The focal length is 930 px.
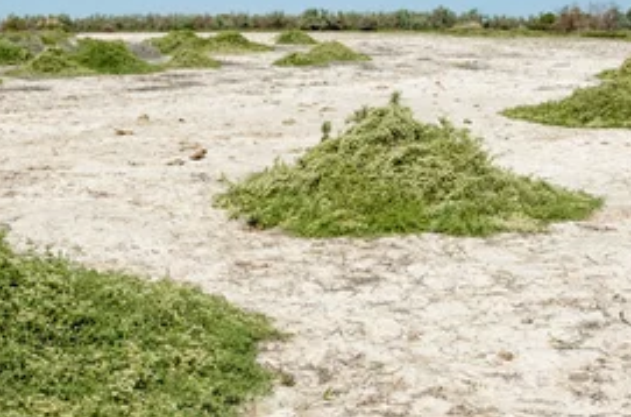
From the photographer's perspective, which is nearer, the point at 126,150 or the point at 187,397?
the point at 187,397

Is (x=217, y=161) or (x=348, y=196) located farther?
(x=217, y=161)

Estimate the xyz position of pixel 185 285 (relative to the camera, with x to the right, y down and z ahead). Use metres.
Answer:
(-0.93, 0.55, 6.57)

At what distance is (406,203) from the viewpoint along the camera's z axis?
872cm

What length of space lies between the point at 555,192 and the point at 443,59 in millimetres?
22314

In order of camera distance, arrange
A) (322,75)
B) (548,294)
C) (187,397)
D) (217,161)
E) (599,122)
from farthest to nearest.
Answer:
(322,75) > (599,122) > (217,161) > (548,294) > (187,397)

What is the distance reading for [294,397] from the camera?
5086 mm

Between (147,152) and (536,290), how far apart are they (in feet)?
24.0

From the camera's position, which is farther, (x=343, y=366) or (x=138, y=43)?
(x=138, y=43)

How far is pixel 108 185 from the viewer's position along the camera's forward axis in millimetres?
10543

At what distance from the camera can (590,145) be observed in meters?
13.4

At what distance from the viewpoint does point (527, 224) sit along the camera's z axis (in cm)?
851

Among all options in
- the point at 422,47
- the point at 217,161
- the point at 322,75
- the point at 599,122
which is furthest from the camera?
the point at 422,47

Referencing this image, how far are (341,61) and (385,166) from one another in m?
20.4

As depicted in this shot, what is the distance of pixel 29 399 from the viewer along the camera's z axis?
14.8ft

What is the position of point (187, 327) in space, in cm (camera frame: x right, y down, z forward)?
(-76, 71, 546)

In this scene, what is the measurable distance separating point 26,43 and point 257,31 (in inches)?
820

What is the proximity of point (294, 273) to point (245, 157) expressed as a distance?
5596 mm

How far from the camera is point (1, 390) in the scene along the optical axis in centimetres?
454

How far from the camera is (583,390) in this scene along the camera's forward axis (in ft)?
17.0

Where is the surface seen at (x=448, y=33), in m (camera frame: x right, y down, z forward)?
(6.75, -8.99, 49.19)

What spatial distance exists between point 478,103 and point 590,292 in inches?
481

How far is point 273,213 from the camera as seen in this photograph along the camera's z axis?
8783 mm
